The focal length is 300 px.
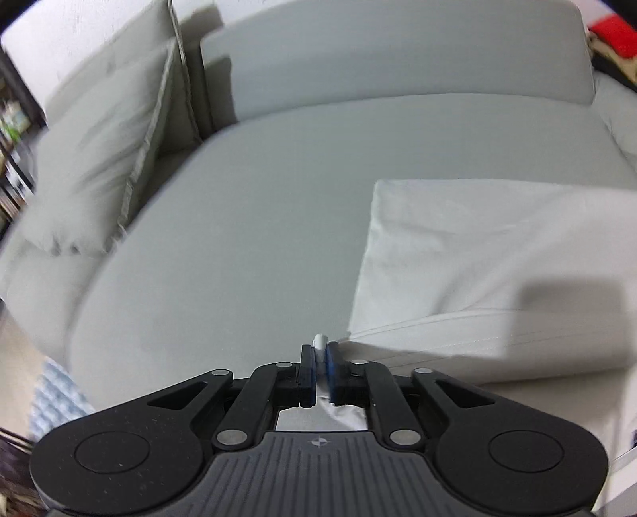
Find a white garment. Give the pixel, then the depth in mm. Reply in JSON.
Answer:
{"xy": [478, 247], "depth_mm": 186}

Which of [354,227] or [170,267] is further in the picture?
[170,267]

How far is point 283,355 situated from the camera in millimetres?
193

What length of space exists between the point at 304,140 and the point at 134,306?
0.999 feet

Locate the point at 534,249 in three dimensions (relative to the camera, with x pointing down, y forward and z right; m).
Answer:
(-0.020, 0.168, 0.148)

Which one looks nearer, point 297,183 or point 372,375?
point 372,375

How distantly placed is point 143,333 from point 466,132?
41.6 centimetres

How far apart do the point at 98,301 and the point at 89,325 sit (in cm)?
3.6

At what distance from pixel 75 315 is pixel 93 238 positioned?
16.0cm

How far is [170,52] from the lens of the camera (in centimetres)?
40.2

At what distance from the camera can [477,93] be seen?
0.377 m

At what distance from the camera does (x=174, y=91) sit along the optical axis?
49.1 centimetres

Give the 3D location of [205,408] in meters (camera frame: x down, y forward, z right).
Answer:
(0.036, 0.071, -0.032)

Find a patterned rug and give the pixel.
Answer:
(56,398)

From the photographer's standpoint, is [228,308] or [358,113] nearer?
[228,308]

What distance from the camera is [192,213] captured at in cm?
35.0

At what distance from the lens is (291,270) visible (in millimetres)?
238

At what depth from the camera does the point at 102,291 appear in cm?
31.8

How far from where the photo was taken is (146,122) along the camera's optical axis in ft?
1.372

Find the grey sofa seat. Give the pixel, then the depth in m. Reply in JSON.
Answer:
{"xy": [247, 223], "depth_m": 0.297}
